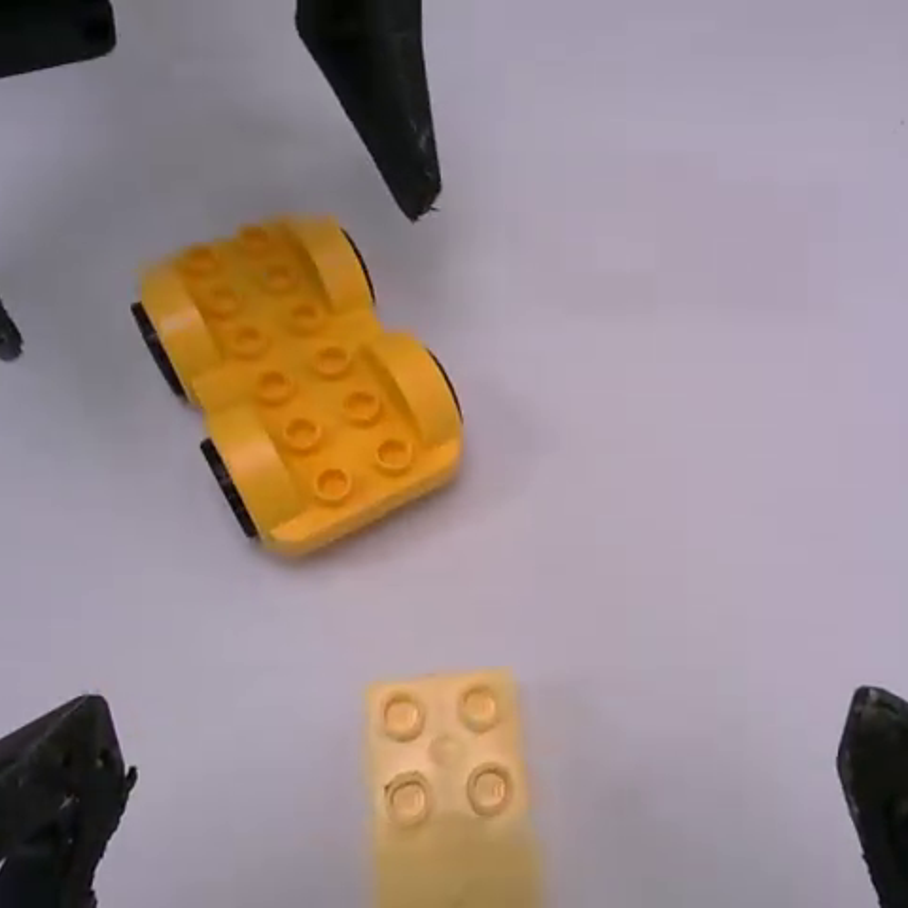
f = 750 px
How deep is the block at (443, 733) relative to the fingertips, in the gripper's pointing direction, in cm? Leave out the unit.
4.2
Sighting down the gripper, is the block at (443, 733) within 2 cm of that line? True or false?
False
